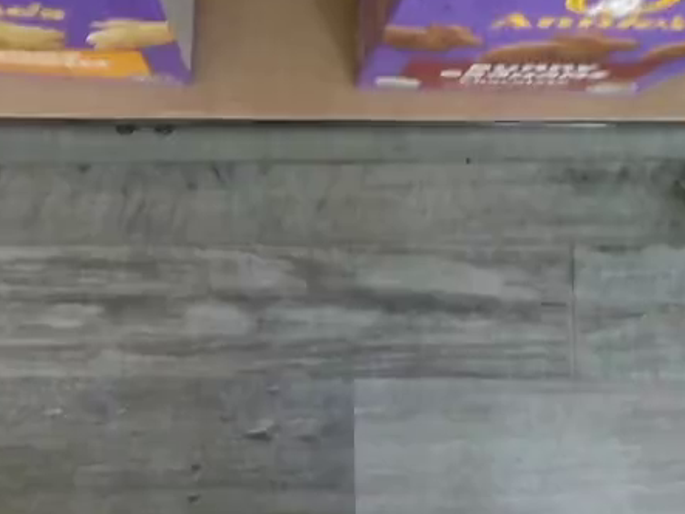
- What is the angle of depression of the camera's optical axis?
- Roughly 85°
